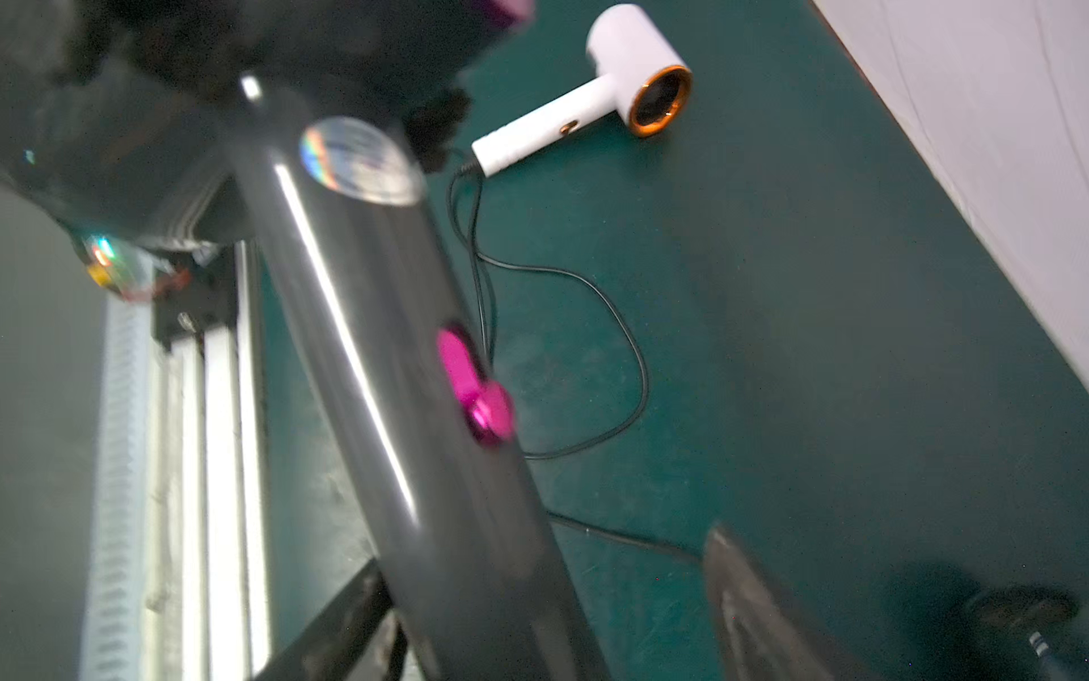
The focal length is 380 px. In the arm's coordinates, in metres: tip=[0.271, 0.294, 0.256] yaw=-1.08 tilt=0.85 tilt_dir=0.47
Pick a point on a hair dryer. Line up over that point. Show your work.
Hair dryer: pixel (641, 86)
Where the gripper would land: (551, 512)
Gap right in the picture ≈ 0.084 m
Gap up in the picture ≈ 0.368 m
Picture right, in the arm's axes = (cos(yaw), sin(yaw)) = (cos(-1.08), sin(-1.08)) = (0.471, -0.882)
Picture up, in the arm's axes = (-sin(yaw), cos(yaw)) = (0.882, 0.471)
Move = gap right × picture right + gap up × picture up = 0.084 × (0.471, -0.882) + 0.368 × (0.882, 0.471) = (0.364, 0.099) m
New position = tip + move = (0.271, 0.294) + (0.364, 0.099) = (0.635, 0.393) m
Distance to move = √(0.364² + 0.099²) = 0.377 m
Lined up already (within 0.02 m)? 0.377 ≥ 0.02, so no
